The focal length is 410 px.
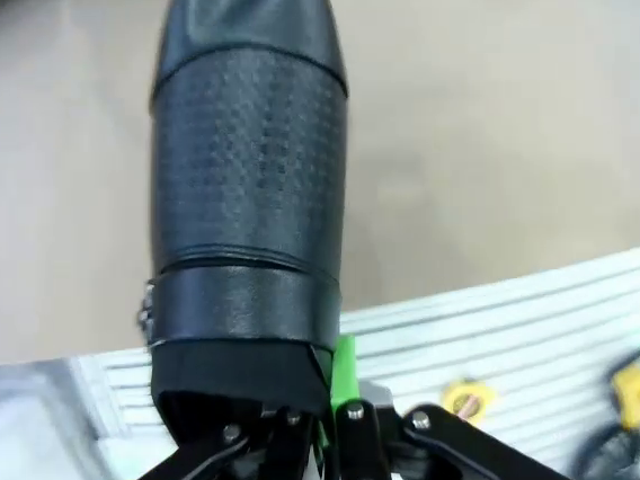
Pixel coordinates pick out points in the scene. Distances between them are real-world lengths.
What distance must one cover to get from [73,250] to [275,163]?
277 mm

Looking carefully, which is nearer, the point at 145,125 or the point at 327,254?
the point at 327,254

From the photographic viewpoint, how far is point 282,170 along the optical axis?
0.399 ft

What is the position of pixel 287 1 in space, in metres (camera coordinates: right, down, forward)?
(-0.011, -0.082, 0.124)

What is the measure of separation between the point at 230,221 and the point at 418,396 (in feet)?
1.392

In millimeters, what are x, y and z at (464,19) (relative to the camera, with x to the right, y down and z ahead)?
(110, -169, 267)

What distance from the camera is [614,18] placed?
25.7 cm

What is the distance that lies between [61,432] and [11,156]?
0.479 metres

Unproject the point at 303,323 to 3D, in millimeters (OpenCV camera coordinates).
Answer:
(-5, 24, 117)

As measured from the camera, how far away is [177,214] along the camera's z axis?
0.393 ft

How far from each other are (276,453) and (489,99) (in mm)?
281

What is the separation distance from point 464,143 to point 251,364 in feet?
0.787

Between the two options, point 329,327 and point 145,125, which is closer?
point 329,327

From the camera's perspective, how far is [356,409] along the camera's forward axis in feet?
0.349

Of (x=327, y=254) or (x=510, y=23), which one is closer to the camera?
(x=327, y=254)

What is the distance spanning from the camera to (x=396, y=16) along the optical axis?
0.269m

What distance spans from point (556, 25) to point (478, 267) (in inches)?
8.42

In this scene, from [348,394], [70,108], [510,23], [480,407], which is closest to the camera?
[348,394]

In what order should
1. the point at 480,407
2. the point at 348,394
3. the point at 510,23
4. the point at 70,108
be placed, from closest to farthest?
1. the point at 348,394
2. the point at 510,23
3. the point at 70,108
4. the point at 480,407

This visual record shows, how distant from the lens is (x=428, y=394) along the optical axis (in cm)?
46.3

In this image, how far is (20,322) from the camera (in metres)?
0.325

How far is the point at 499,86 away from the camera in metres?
0.275

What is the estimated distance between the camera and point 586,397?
17.80 inches
